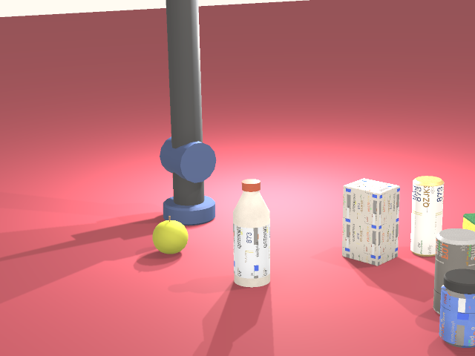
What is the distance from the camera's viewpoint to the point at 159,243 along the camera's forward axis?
1683mm

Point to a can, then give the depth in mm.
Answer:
[426,214], 1652 mm

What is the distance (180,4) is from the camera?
1.763 m

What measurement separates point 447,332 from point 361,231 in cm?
34.7

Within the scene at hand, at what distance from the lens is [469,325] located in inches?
51.66

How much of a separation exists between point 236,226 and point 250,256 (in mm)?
54

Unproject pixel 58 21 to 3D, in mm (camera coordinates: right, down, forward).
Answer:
(-1006, -881, 5386)

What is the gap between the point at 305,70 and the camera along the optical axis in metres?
3.614

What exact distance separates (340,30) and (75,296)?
3.494 m

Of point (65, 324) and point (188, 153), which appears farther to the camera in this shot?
point (188, 153)

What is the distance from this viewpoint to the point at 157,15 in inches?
219.49

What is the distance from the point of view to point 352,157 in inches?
92.47

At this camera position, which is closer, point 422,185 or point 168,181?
point 422,185

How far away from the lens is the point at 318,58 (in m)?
3.894

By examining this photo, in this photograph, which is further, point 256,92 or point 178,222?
point 256,92

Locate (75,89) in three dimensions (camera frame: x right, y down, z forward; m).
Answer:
(-0.559, -0.306, 3.307)

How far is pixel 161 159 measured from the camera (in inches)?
74.23

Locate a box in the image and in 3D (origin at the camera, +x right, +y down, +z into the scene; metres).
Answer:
(370, 221), at (0.226, 0.074, 1.625)

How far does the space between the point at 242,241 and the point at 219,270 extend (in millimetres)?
114
